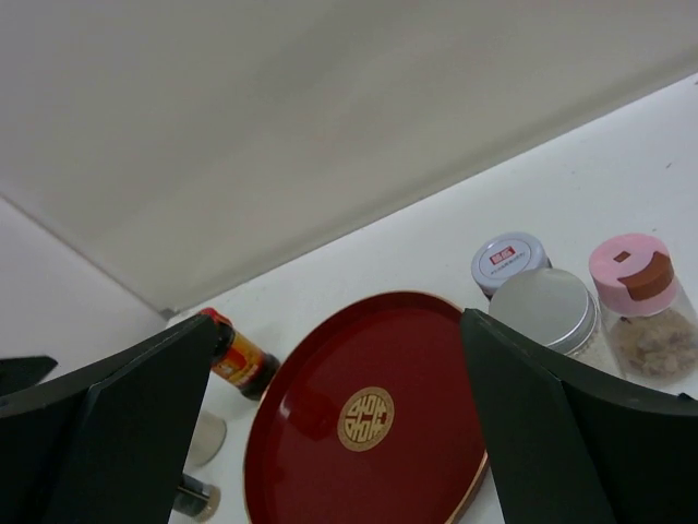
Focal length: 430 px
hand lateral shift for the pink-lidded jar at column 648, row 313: right: 0.20 metres
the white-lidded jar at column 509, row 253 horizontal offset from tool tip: right: 0.14 metres
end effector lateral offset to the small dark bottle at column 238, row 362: left: 0.13 metres
